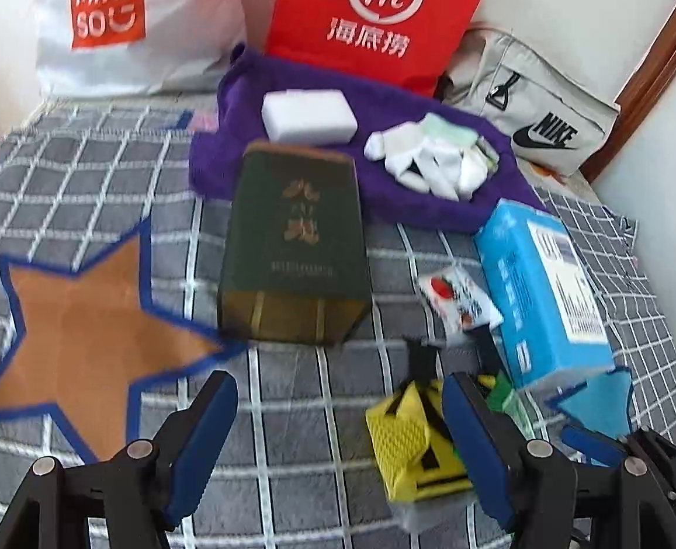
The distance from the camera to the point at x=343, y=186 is 8.9 inches.
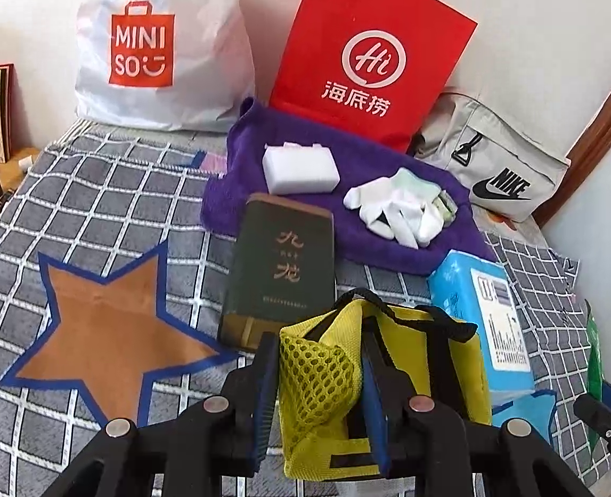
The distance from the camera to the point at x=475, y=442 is 2.4 inches.
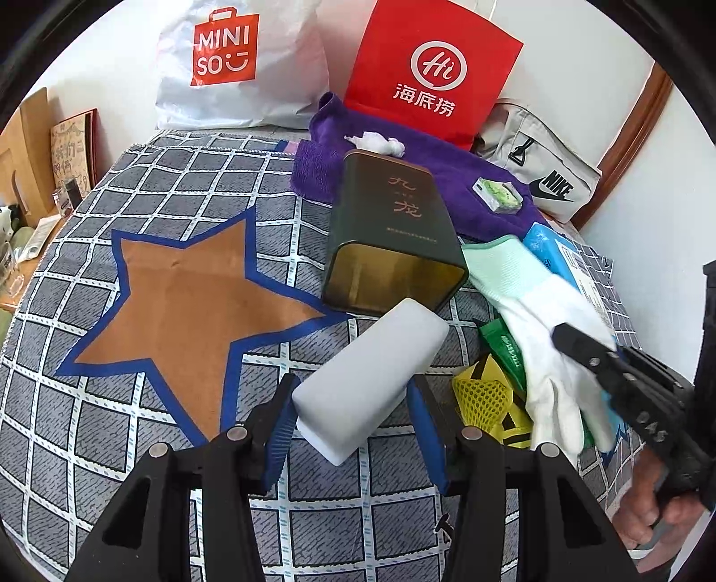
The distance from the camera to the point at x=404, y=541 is 4.3 inches.
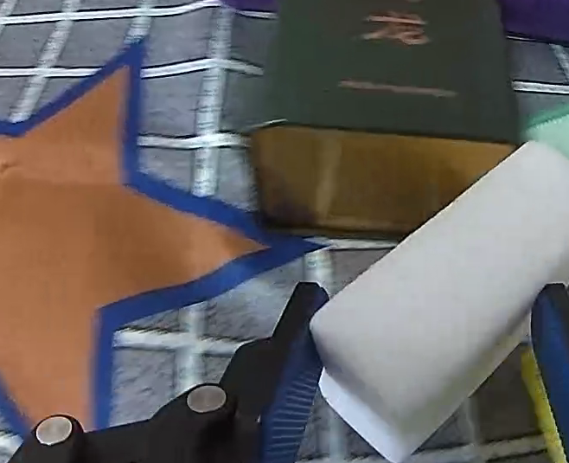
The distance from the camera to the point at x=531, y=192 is 4.7 inches.
